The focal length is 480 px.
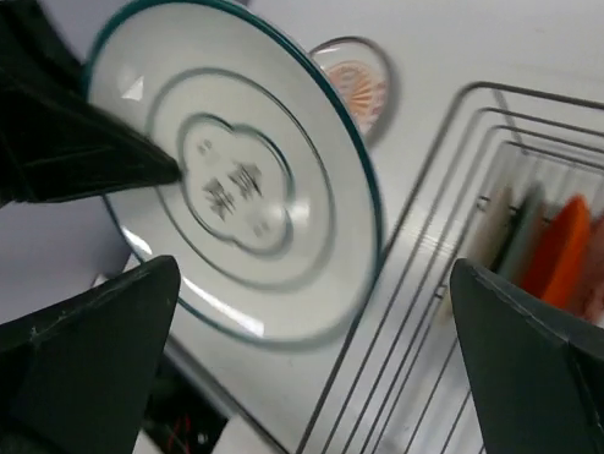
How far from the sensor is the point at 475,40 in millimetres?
524

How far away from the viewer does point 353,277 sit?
202mm

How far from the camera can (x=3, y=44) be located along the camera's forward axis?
23.0 cm

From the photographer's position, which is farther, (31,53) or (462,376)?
(462,376)

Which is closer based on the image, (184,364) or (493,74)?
(493,74)

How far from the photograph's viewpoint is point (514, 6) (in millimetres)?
503

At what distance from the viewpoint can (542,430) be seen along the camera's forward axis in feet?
0.279

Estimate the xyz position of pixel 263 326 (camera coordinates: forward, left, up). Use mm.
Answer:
(254, 20, -52)

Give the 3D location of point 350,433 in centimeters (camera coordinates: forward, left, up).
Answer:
(51.8, -5.2, -22.2)

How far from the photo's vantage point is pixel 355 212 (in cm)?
18.7

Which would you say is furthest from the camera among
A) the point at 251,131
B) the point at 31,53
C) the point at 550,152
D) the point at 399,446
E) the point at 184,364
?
the point at 184,364

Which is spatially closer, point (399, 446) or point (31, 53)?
point (31, 53)

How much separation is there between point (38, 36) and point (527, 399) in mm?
267

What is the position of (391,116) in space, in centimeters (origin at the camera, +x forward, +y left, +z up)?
(57.0, -10.8, 13.2)

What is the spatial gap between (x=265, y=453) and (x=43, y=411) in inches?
21.27

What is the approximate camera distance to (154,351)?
13.6 centimetres

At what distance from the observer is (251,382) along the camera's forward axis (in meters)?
0.618

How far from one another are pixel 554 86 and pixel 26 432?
0.512 meters

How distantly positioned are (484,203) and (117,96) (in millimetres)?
367

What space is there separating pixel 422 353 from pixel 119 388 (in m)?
0.419

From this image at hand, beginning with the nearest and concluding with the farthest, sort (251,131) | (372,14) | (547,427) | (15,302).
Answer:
(547,427), (251,131), (372,14), (15,302)

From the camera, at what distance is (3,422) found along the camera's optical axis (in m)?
0.075

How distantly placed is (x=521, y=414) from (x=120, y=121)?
0.732 feet
